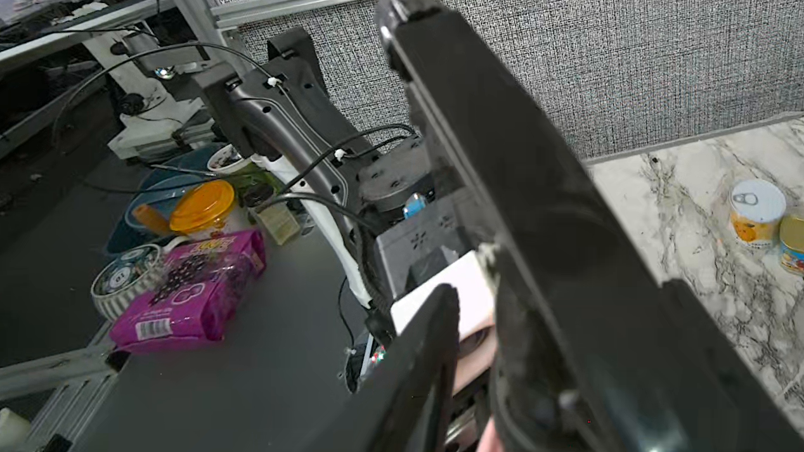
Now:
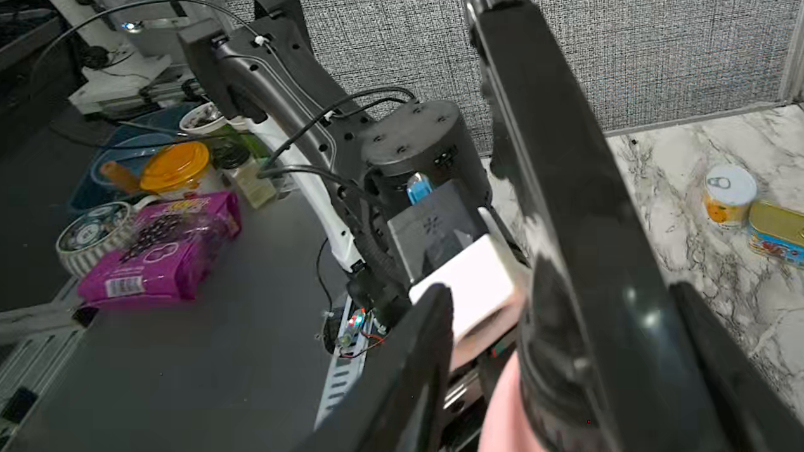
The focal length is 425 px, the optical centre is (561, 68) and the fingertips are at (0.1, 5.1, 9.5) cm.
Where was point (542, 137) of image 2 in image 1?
[489, 155]
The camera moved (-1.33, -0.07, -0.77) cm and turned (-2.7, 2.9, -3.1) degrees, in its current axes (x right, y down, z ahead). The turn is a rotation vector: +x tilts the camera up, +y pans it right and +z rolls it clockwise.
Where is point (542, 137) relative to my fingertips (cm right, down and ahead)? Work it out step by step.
In image 1: (489, 155)
Lens distortion: small
Corrected for the turn = (489, 155) rotated by (2.7, -2.9, 3.1) degrees = (463, 131)
Disparity in x = 463 - 542 = -79 px
Pixels from centre = 463 - 561 = -98 px
Depth = (focal length * move right - pixels from centre * move ahead) / disparity = (425 * (-1.33) - (-98) * (-0.77)) / (-79) = (-565.25 - 75.46) / (-79) = -640.71 / (-79) = 8.1 cm
Right of the camera = (x - centre x) * depth / focal length = (542 - 561) * 8.1 / 425 = -0.4 cm
Down from the camera = (y - centre y) * depth / focal length = (137 - 68) * 8.1 / 425 = 1.3 cm
From the fingertips = (right, down, depth) - fingertips = (-0.4, 1.3, 8.1) - (0.1, 5.1, 9.5) = (-0.5, -3.8, -1.4) cm
Between the fingers? no
